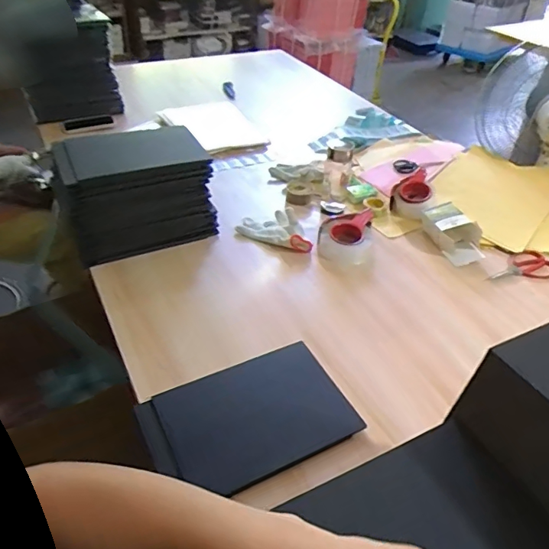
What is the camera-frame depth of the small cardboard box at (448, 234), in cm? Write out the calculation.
Opposite edges: (432, 206), (477, 261)
Real span parallel to the image plane ≈ 17.3 cm
Apparent span = √((477 - 432)² + (261 - 206)²) = 71 px
Focal length ≈ 490 px
Distance from the camera = focal length · real span / apparent span = 490 · 17.3 / 71 = 119.4 cm
